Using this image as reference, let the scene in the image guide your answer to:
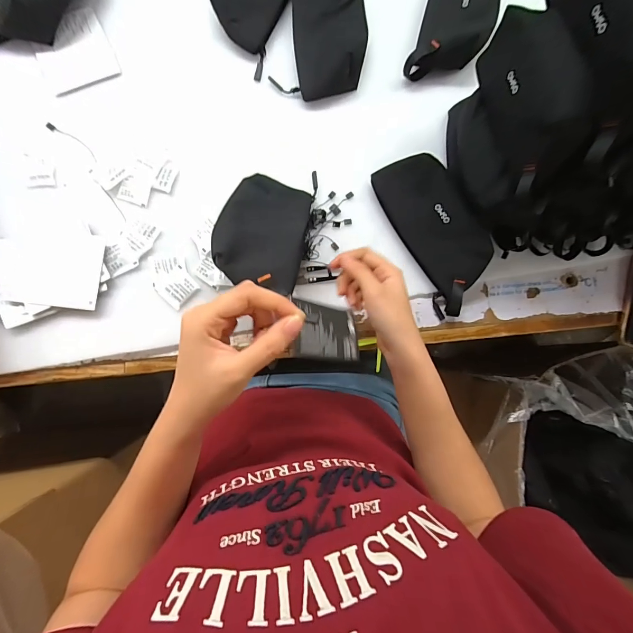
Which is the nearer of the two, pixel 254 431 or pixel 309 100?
pixel 254 431

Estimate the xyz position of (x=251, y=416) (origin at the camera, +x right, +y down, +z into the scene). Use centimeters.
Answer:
(-6.9, 10.7, 36.6)

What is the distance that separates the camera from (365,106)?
48.9cm

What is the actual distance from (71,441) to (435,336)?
131.7cm

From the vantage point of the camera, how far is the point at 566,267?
18.99 inches

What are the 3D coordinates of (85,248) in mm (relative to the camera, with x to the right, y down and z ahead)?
(-284, -84, 423)

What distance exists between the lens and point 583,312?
48.8 centimetres

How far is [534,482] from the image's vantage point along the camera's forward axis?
91.6 centimetres

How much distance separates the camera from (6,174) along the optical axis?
1.388 feet

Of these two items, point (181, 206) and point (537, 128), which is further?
point (181, 206)

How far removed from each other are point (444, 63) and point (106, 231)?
51.8 cm

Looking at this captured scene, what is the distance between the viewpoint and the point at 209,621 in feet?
0.598

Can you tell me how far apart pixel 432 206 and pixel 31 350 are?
1.726 ft

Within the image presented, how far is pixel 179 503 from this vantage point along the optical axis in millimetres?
281

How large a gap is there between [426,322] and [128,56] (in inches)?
21.24

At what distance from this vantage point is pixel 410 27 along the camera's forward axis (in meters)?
0.493

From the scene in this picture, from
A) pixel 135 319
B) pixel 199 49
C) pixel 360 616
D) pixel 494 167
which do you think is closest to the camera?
pixel 360 616

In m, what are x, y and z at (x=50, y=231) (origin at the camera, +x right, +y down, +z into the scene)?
(-0.330, -0.106, 0.426)

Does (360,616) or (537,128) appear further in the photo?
(537,128)

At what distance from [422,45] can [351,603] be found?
0.618m

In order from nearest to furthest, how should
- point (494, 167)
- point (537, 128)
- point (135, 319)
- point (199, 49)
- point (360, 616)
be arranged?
point (360, 616) → point (537, 128) → point (494, 167) → point (135, 319) → point (199, 49)

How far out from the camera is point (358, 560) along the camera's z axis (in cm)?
21.2

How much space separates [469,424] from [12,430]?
1291mm
